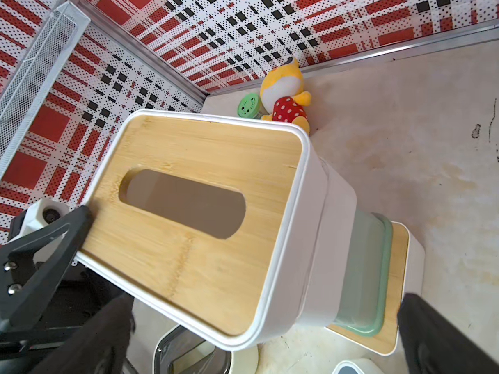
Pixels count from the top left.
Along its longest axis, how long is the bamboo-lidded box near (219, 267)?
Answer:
21.1 cm
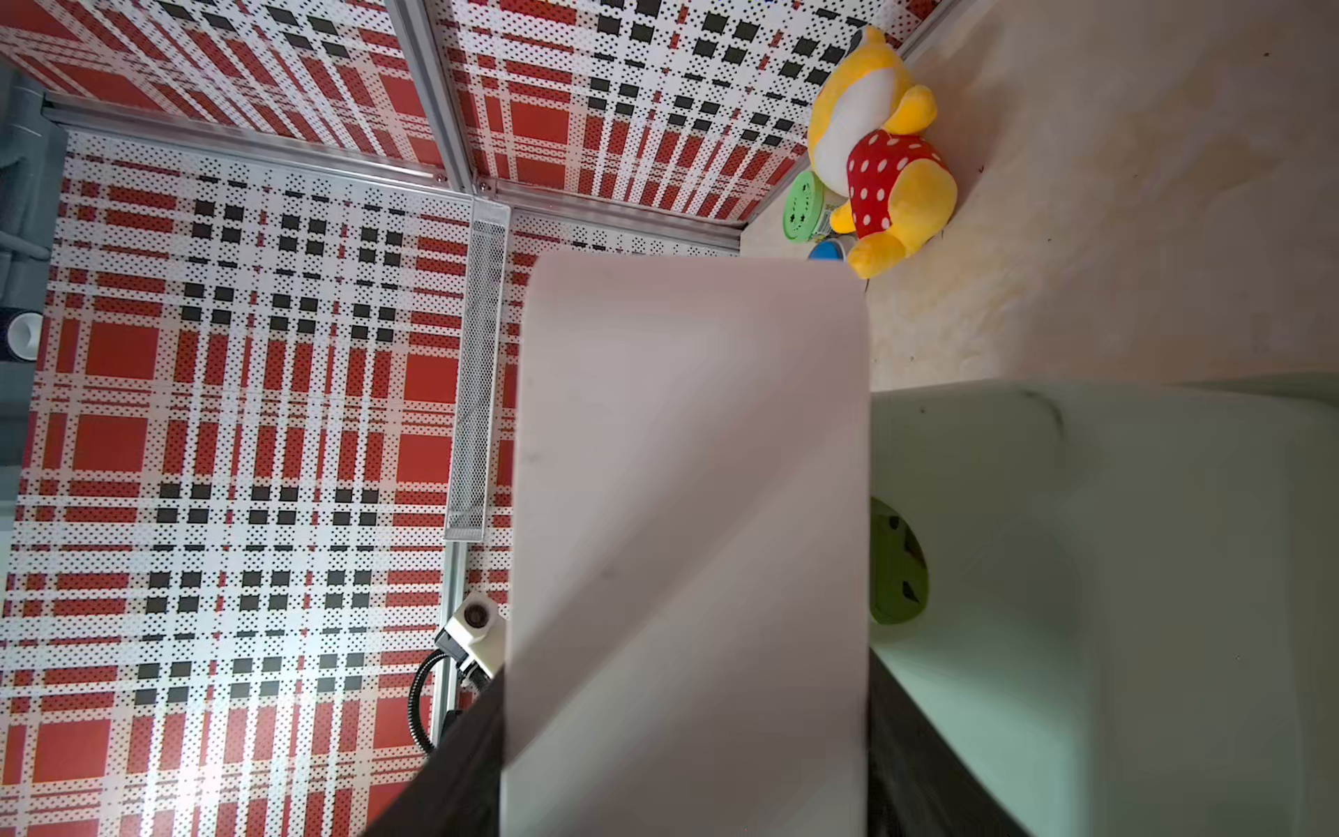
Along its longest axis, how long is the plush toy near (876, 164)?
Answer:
16.5 cm
